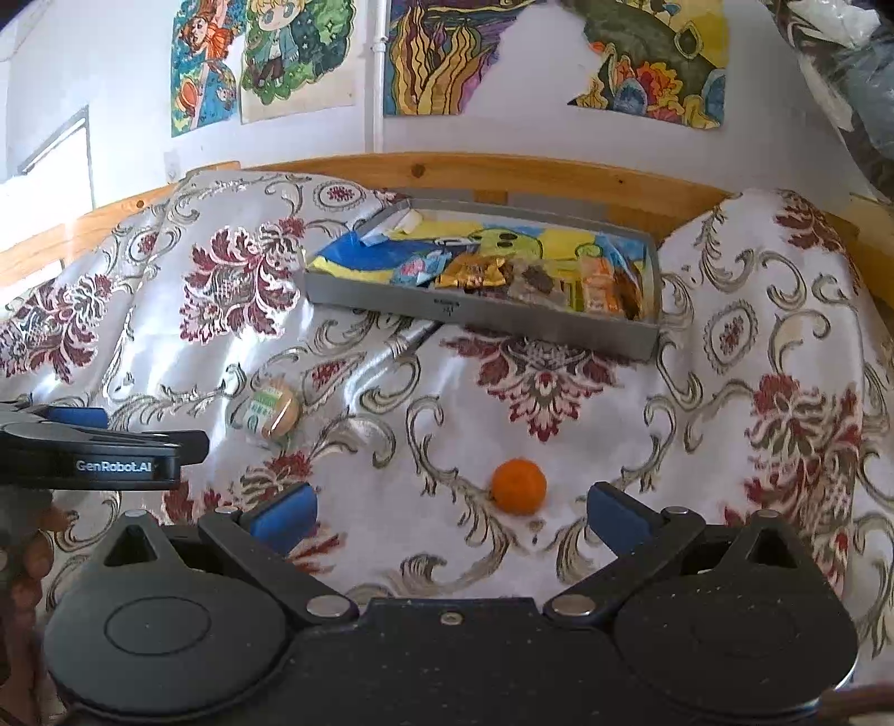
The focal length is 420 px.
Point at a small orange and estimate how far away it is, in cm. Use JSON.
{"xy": [517, 482], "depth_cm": 26.9}
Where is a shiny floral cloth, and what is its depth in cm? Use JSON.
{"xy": [765, 399], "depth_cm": 23.0}
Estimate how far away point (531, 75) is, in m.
0.486
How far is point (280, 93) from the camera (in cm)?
58.2
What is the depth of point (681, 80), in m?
0.418
